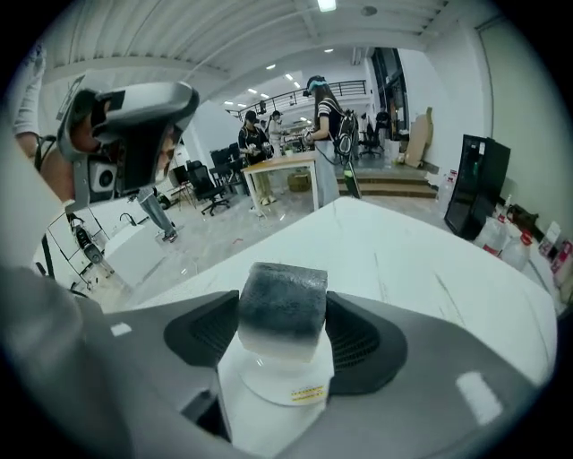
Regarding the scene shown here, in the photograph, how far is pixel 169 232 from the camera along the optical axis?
87.79 inches

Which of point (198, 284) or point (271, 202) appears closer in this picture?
point (198, 284)

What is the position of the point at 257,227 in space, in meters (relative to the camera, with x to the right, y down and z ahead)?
(-0.390, 0.011, 1.931)

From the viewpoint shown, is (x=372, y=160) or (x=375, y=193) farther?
(x=372, y=160)

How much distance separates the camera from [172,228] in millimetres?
2291

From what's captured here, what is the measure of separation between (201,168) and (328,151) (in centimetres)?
286.1

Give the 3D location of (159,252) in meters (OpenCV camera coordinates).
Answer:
(-2.038, 0.424, 1.733)

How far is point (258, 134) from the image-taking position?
192.3 centimetres

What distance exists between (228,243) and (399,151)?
14.706 ft

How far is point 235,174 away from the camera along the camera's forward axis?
3258 millimetres

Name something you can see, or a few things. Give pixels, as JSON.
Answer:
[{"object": "small dark grey block", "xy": [282, 309]}, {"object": "clear round plate", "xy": [286, 381]}, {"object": "white table", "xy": [403, 252]}]

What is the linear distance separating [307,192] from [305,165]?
1287 mm

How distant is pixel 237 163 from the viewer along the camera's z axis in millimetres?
3025

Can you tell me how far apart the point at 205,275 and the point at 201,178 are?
10.873 feet

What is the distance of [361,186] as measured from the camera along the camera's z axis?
2159mm

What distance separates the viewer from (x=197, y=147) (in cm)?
318.2

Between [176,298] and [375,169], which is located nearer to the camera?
[176,298]

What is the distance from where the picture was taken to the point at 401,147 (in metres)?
2.564
